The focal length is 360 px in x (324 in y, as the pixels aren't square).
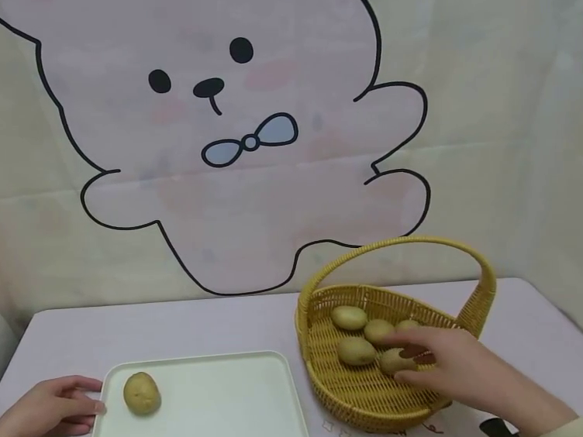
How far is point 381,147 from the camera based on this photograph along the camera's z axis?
2.171 ft

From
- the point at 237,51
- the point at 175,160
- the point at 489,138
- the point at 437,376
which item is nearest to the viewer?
the point at 437,376

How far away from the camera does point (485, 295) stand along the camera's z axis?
1.766 feet

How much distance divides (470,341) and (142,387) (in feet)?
1.436

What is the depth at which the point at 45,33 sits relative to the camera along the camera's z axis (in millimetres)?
444

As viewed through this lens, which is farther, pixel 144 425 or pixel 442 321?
pixel 442 321

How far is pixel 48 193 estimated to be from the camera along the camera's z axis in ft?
1.819

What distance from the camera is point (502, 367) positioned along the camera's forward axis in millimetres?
423

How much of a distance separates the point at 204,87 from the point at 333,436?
1.926 ft

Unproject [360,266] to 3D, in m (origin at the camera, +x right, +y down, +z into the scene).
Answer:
(0.133, 0.107, 0.770)

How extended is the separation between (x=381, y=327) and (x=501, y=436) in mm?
216

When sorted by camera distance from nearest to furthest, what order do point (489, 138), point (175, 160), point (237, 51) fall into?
point (237, 51)
point (175, 160)
point (489, 138)

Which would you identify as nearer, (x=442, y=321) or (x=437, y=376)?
(x=437, y=376)

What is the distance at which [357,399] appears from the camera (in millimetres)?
552

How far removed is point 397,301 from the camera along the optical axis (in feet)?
2.195

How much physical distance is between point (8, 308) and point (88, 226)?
283 millimetres

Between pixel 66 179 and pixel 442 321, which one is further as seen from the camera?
pixel 442 321

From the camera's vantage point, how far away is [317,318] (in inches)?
26.60

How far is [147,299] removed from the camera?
70.8 centimetres

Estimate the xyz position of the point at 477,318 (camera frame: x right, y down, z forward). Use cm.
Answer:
(25.4, 15.7, 57.1)

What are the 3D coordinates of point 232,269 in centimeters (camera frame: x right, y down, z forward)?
(-11.8, 11.3, 71.3)

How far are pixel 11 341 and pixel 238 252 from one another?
0.498 meters

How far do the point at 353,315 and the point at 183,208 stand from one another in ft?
1.206
